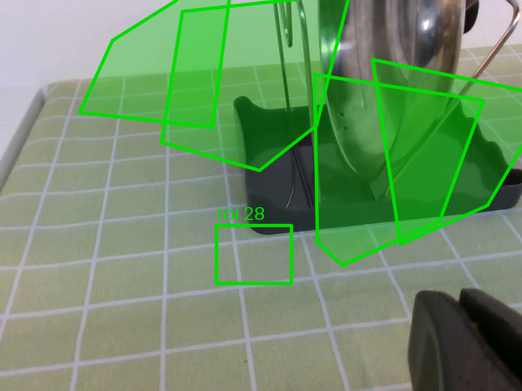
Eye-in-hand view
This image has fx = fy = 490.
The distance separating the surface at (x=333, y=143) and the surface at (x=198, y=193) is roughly 14.1 cm.
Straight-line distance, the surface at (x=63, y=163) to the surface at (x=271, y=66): 28.5 cm.
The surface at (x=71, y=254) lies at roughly 37.0 cm from the camera.
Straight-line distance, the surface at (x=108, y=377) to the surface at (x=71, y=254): 11.7 cm.
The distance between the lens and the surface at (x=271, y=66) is 61.9 cm.
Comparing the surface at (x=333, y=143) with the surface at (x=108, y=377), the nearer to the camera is the surface at (x=108, y=377).
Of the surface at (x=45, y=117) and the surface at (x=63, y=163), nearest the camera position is the surface at (x=63, y=163).
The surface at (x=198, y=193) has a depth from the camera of 42.3 cm.
